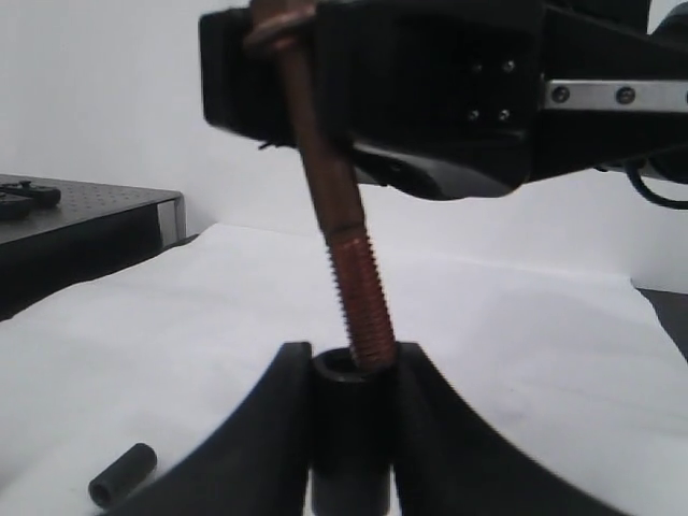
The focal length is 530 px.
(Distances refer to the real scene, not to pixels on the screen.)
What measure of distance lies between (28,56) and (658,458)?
0.97m

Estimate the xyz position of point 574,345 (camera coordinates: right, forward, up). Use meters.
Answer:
(0.207, 0.483, -0.100)

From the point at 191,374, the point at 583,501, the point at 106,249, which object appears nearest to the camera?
the point at 583,501

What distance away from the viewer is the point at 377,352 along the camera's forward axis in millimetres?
105

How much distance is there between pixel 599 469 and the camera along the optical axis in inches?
12.59

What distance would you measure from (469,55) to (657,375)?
1.354 feet

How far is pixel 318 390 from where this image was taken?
0.342 ft

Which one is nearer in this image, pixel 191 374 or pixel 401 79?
pixel 401 79

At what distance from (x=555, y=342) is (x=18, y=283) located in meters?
0.54

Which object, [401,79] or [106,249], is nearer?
[401,79]

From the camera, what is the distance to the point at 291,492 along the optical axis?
0.273 feet

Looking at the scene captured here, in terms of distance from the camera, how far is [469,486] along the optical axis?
2.57 inches

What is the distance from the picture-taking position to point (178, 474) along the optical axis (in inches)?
2.70

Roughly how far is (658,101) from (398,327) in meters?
0.40

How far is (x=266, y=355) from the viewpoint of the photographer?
1.449ft

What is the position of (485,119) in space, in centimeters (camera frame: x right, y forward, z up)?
(3.4, 12.9, 2.8)

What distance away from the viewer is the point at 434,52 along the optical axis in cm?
11.3

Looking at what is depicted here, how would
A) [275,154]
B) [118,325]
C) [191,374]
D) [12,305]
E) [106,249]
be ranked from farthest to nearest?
[275,154], [106,249], [12,305], [118,325], [191,374]

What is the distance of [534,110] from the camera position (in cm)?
13.0

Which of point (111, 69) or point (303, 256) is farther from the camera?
point (111, 69)

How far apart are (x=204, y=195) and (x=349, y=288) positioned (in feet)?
2.52

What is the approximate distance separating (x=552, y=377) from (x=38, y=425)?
0.37 meters

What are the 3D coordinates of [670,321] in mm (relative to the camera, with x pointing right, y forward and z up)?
(332, 548, -89)
